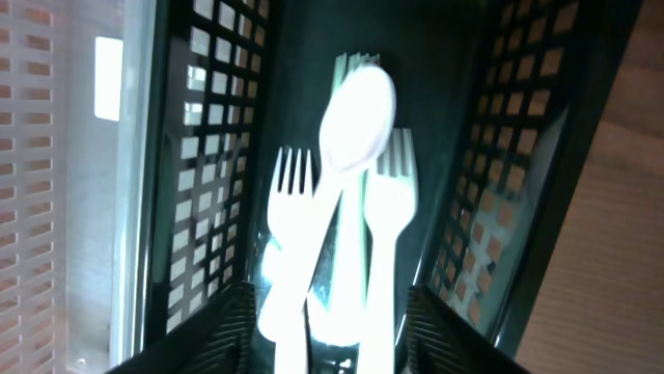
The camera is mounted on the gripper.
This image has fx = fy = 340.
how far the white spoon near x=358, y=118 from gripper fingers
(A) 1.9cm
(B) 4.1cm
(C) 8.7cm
(C) 8.7cm

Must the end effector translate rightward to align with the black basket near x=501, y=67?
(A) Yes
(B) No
(A) Yes

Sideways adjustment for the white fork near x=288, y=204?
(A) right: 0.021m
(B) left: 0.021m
(B) left: 0.021m

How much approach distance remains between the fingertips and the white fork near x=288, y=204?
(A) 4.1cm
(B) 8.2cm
(B) 8.2cm

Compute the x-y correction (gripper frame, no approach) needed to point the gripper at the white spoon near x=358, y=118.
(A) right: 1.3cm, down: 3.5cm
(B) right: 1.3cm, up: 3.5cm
(B) right: 1.3cm, up: 3.5cm

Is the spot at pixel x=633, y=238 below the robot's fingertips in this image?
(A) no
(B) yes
(A) no

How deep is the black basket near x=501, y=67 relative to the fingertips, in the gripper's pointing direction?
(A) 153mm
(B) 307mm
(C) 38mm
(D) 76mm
(D) 76mm

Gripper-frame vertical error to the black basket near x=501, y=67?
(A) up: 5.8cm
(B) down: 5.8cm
(A) up: 5.8cm

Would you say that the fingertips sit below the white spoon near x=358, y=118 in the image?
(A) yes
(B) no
(A) yes

